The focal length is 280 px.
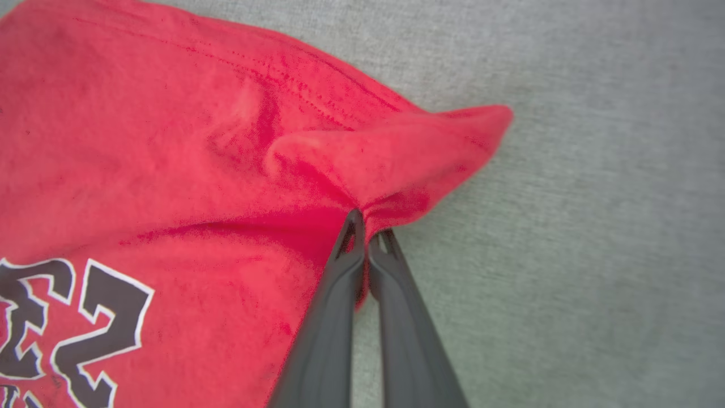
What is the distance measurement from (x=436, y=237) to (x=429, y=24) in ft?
0.324

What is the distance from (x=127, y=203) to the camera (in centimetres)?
13.0

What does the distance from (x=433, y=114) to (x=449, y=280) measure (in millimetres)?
75

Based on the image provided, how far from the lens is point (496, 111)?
0.116m

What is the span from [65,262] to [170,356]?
0.079m

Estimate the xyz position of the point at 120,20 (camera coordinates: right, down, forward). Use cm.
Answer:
(-13.0, -9.7, 14.1)

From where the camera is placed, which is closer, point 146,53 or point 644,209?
point 644,209

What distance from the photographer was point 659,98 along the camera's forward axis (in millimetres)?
118

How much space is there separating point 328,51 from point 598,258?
0.156 m

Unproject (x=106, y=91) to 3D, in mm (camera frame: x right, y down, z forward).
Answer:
(-135, -58, 140)

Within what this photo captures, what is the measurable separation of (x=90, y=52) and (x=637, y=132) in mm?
277

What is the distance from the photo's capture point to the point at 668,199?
4.62 inches

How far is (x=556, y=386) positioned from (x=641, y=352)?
4.3 centimetres

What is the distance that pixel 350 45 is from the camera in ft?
0.425

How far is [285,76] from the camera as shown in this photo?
131 mm

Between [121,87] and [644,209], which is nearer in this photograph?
[644,209]

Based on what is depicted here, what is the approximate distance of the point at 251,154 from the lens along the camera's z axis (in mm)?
130

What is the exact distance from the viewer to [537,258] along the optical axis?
0.398 feet

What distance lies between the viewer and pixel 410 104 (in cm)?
12.6

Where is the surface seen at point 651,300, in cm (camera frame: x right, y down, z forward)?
(13.2, 4.6, 11.8)
